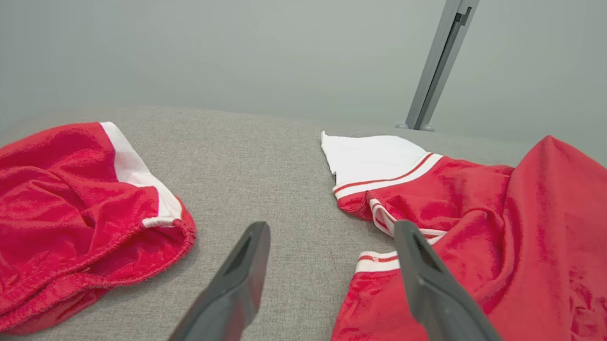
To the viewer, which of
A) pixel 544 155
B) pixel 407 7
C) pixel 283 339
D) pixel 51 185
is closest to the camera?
pixel 283 339

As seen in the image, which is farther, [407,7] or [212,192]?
[407,7]

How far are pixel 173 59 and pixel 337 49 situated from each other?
0.325m

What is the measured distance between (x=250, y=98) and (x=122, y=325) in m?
0.584

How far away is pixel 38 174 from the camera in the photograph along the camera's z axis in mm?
241

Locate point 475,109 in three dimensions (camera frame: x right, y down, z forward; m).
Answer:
(0.422, -0.154, 0.752)

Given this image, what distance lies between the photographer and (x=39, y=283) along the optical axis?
0.630ft

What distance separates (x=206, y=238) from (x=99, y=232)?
2.81 inches

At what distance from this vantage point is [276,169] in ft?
1.110

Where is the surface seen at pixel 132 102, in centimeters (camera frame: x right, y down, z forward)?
(-35.8, -14.1, 72.1)

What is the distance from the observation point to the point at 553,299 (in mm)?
203

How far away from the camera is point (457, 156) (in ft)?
1.336

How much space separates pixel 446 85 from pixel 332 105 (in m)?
0.268

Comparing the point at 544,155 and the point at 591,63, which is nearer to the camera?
the point at 544,155

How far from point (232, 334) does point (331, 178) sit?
0.267 m

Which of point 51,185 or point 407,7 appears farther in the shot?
point 407,7

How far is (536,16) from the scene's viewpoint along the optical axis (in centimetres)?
62.9

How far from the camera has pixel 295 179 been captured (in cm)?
32.7

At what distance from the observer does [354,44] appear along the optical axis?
66.2 centimetres

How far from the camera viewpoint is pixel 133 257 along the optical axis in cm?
22.7

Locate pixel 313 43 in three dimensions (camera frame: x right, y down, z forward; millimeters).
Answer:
(23, -252, 660)

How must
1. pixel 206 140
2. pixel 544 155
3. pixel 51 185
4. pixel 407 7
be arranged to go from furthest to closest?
pixel 407 7 → pixel 206 140 → pixel 544 155 → pixel 51 185

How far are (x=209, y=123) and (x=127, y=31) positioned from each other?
0.358 m
